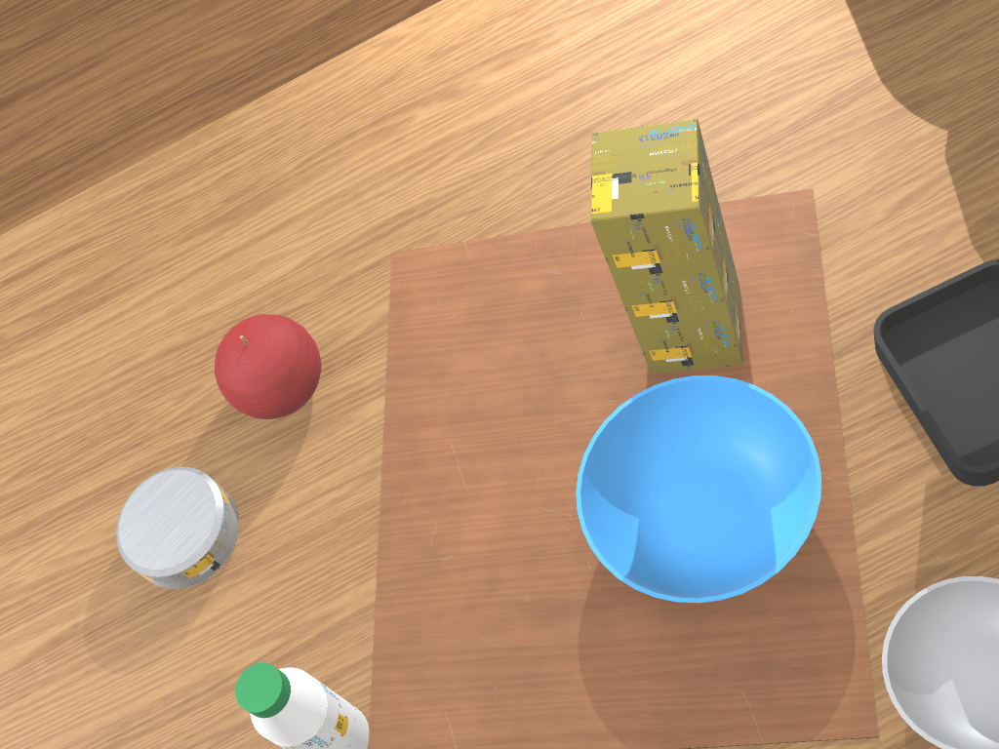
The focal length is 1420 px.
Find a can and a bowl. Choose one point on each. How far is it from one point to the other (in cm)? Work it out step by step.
Can: at (178, 528), depth ≈ 101.4 cm
Bowl: at (699, 489), depth ≈ 95.0 cm
Difference in the image plane ≈ 36.6 cm
Depth difference = 101.4 - 95.0 = 6.4 cm
Total distance = sqrt(difference in the image plane^2 + depth difference^2) = sqrt(36.6^2 + 6.4^2) = 37.2 cm
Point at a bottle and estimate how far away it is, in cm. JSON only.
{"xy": [299, 710], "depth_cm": 85.2}
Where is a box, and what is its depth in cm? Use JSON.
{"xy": [667, 245], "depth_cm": 85.6}
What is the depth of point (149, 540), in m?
1.016
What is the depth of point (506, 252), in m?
1.087
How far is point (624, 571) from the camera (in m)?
0.905
